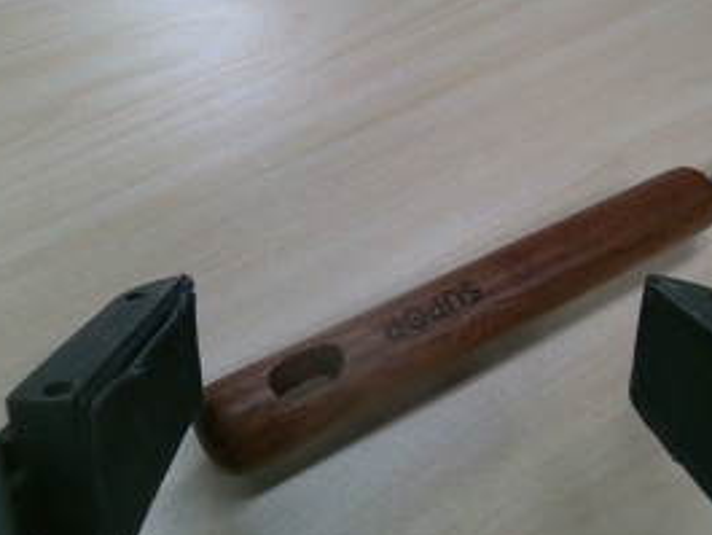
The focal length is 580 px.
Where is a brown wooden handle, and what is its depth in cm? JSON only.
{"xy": [275, 404], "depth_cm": 10.8}
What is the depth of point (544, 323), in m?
0.135
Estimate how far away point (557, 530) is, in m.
0.112
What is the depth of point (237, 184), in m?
0.151
